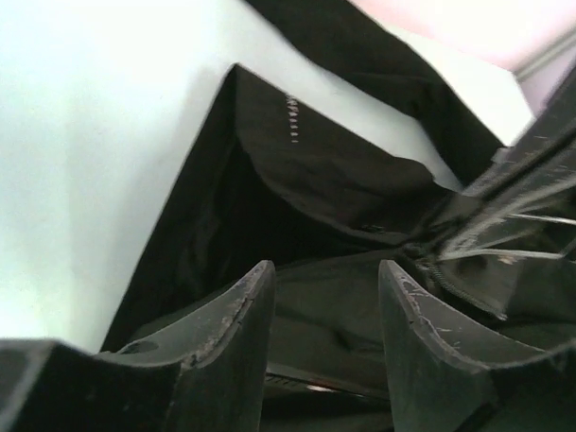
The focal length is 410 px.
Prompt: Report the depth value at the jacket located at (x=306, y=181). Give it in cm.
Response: 40.6 cm

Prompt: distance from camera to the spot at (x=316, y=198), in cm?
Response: 40.6 cm

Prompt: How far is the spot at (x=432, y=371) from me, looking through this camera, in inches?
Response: 2.9 in

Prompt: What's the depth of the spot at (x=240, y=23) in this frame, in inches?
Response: 18.9 in

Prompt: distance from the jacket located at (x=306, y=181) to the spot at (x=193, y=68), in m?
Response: 0.160 m

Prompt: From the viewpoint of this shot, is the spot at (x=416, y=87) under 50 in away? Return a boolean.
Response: true

